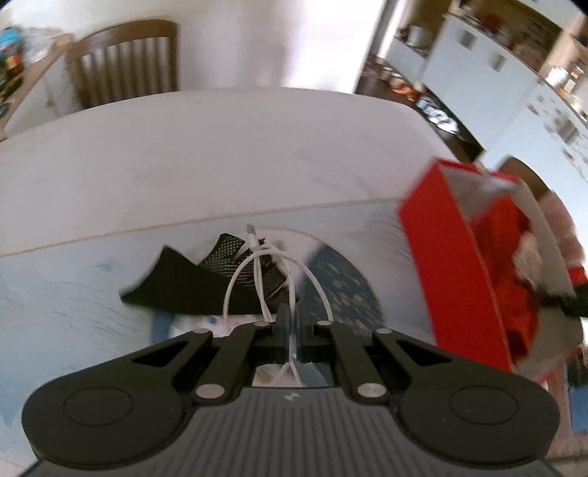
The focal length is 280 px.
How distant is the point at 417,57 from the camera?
76.51 inches

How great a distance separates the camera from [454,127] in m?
1.867

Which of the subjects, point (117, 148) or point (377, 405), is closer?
point (377, 405)

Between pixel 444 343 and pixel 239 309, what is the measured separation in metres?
0.227

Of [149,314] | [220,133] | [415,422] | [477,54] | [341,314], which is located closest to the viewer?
[415,422]

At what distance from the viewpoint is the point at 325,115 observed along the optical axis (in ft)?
1.461

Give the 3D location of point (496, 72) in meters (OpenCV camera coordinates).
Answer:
(1.468, -1.237, 1.257)

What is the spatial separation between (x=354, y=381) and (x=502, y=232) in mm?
290

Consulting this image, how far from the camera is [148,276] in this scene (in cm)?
26.1

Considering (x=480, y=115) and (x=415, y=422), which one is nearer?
(x=415, y=422)

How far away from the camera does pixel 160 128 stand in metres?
0.369

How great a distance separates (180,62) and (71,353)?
1098 millimetres

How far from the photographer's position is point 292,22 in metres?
0.842

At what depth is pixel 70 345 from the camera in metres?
0.206

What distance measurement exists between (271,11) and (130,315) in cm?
111.7

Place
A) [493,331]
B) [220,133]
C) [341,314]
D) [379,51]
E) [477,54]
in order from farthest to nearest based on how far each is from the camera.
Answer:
[379,51]
[477,54]
[220,133]
[341,314]
[493,331]

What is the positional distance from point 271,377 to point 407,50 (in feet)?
9.679

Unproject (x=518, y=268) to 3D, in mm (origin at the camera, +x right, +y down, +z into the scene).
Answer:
(245, 27, 221)

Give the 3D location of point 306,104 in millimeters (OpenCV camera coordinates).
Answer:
(27, -253, 453)

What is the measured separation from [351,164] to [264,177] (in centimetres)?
13.6

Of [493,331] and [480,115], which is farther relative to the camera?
[480,115]

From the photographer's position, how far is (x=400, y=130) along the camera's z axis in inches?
18.55

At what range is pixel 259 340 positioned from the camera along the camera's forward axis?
0.306ft
